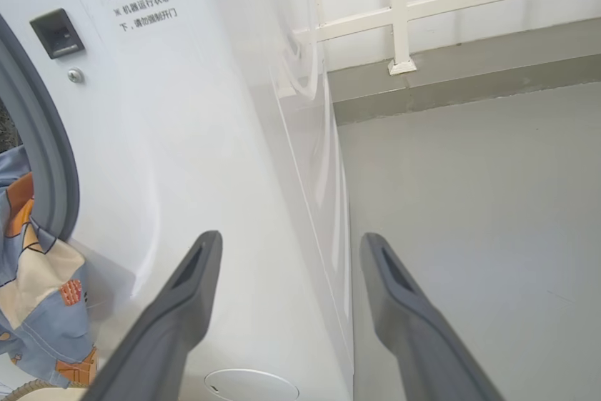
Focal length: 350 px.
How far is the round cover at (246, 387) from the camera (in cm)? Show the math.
Real span ≈ 10.3 cm
Edge pixels: (205, 385), (298, 390)
Apparent span = √((298 - 205)² + (390 - 385)²) = 93 px
Distance = focal length × real span / apparent span = 350 × 10.3 / 93 = 38.8 cm
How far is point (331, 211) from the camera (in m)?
0.380
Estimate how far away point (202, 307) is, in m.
0.081
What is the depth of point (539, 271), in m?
0.457
